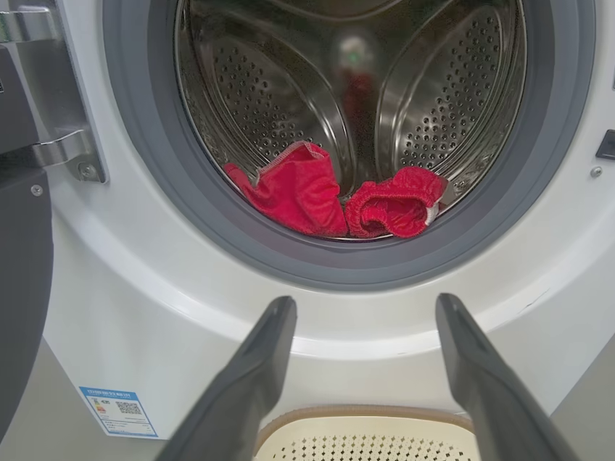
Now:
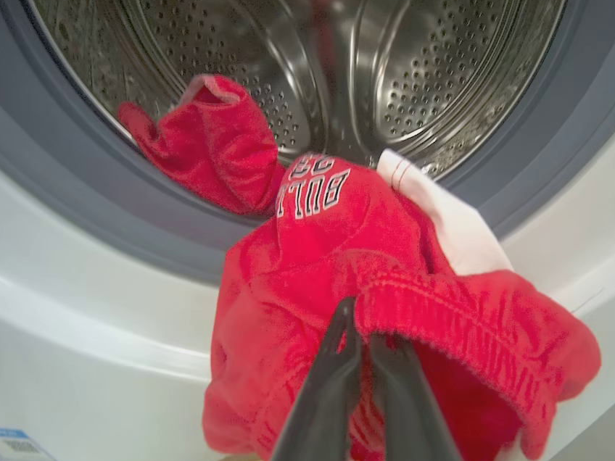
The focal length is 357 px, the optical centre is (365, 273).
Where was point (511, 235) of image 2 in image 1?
[493, 249]
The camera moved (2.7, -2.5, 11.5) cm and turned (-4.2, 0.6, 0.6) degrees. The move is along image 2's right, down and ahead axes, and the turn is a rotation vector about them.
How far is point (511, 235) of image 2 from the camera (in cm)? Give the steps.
Same point in image 1: (493, 249)
Lens distortion: small
With the camera's turn undone = (493, 249) rotated by (4.2, -0.6, -0.6) degrees = (489, 221)
Disparity in x = 489 - 511 = -22 px
Pixels from centre = 489 - 365 = 124 px
Depth = (focal length · move right - pixels from centre · move ahead) / disparity = (357 · 2.7 - 124 · 11.5) / (-22) = (963.9 - 1426) / (-22) = -462.1 / (-22) = 21.0 cm
